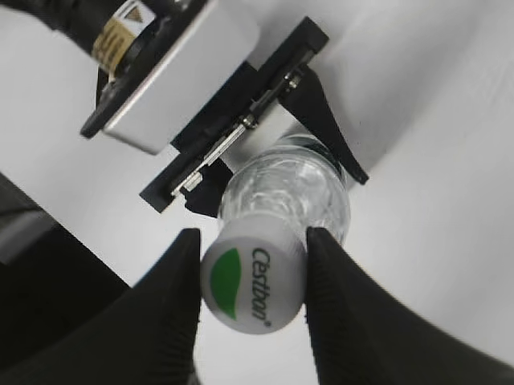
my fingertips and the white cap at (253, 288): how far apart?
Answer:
1.7 cm.
